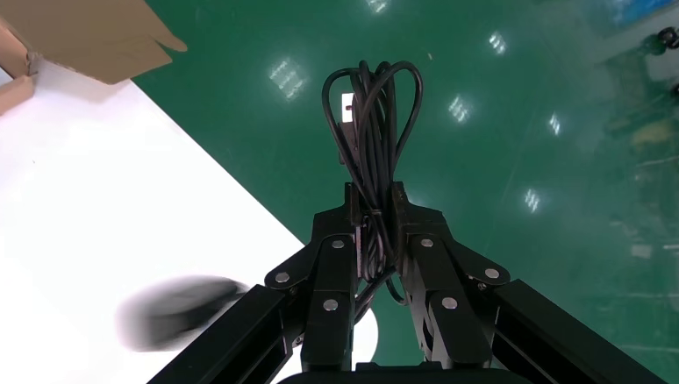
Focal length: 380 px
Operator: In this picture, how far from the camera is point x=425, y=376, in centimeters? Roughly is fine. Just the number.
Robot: 7
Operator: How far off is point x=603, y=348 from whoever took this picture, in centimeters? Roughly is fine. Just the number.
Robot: 7
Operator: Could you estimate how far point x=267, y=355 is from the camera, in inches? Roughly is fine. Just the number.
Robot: 4
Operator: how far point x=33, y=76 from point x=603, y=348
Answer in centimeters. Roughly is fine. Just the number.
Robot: 49
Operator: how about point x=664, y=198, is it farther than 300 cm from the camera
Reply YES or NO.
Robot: NO
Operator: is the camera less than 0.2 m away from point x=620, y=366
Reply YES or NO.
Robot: YES
